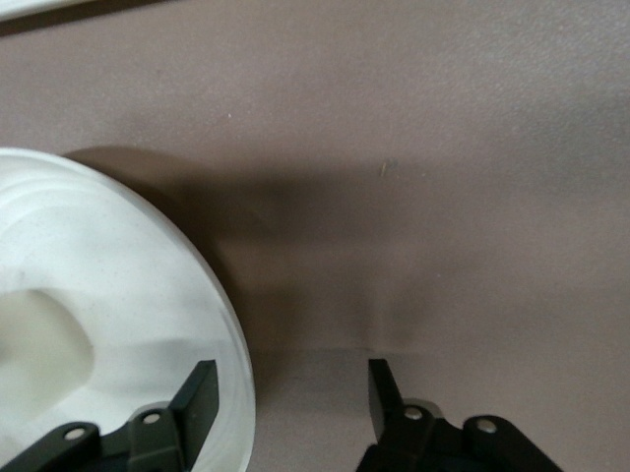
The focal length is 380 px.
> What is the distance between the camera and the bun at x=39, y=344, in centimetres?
20.3 cm
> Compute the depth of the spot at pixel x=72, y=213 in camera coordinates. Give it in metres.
0.176 m
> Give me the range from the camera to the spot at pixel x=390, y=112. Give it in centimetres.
13.1 cm
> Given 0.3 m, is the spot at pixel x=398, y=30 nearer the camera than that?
yes
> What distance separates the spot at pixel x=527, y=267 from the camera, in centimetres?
13.2 cm
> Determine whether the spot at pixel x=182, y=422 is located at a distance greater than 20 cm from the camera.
no
